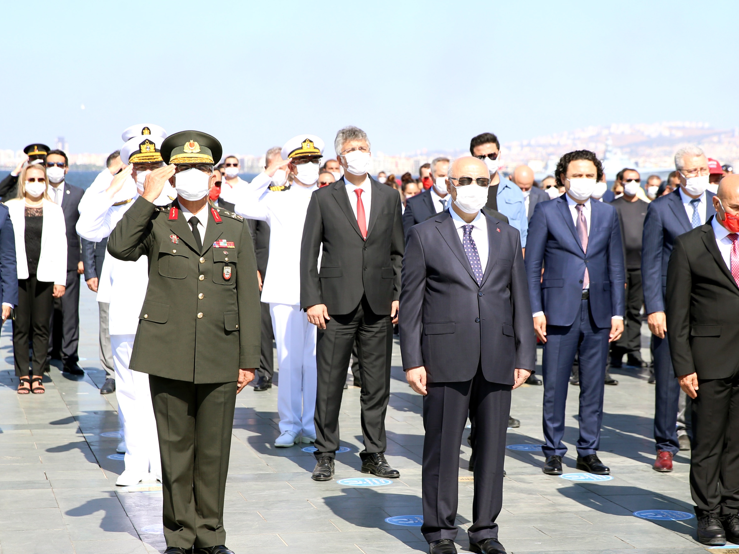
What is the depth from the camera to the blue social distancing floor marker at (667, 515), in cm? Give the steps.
Opposite edges: (633, 515), (693, 515)
Actual size across the view ≈ 35.9 cm
Apparent size = 693 - 633 = 60 px
Focal length ≈ 1080 px
Distance from the camera = focal length * actual size / apparent size = 1080 * 35.9 / 60 = 646.2 cm
